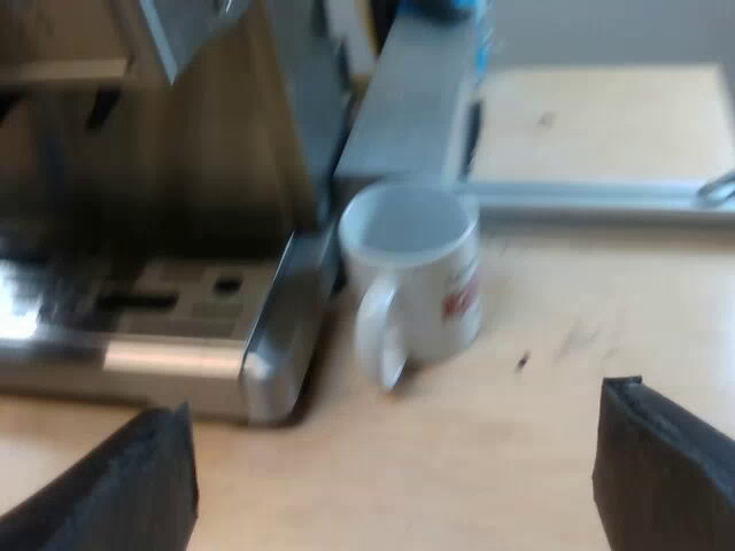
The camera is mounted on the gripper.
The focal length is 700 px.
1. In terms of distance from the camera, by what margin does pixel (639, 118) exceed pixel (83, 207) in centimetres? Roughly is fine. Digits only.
12
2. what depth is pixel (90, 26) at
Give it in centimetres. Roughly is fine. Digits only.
27
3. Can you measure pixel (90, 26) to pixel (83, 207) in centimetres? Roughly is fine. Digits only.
26
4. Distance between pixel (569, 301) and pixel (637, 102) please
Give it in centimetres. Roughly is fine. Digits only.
27
